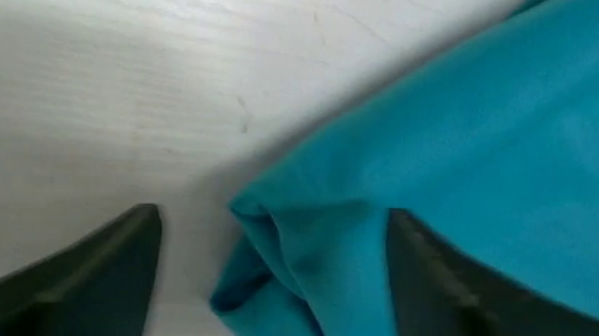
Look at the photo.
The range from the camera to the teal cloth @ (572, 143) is two hundred nine millimetres.
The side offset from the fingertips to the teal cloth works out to one hundred eight millimetres right.
